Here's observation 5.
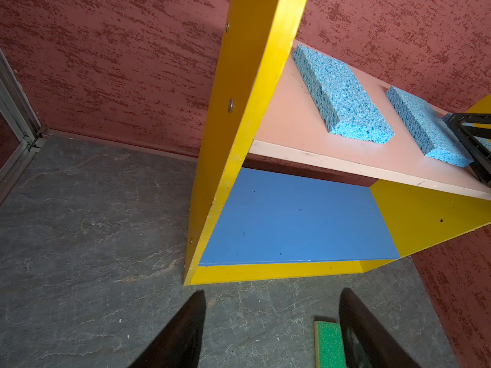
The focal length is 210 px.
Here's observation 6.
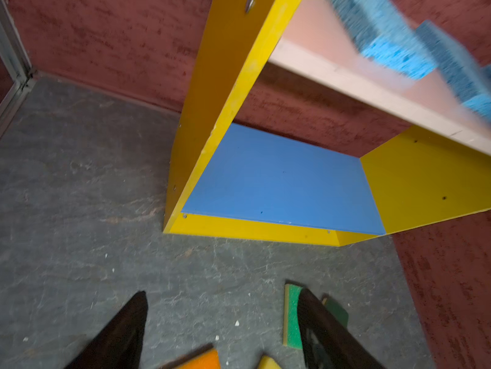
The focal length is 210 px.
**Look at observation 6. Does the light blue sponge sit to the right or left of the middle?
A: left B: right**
B

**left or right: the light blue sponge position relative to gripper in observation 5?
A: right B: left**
A

